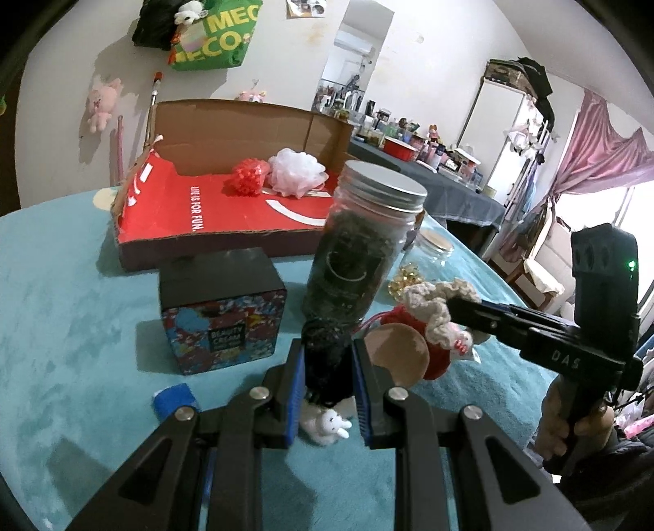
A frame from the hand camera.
1. Tell me the distance between the camera and the red pouf at (247,180).
1) 32 cm 2) 10 cm 3) 18 cm 4) 6 cm
1)
2. Is it the open red-lined cardboard box at (229,221) or the black printed box at (221,323) that's closer to the camera?
1) the black printed box 2) the open red-lined cardboard box
1)
3. Compare the small white bunny plush at (327,427) with the spot at pixel (139,292): which one is closer to the camera?
1) the spot at pixel (139,292) 2) the small white bunny plush at (327,427)
2)
4. I want to know how far the spot at pixel (186,301) is from the camera.
1) 5 cm 2) 10 cm
2)
5. Which is farther away in this picture, the white pouf at (296,172) or the spot at pixel (425,155)?
1) the spot at pixel (425,155) 2) the white pouf at (296,172)
1)
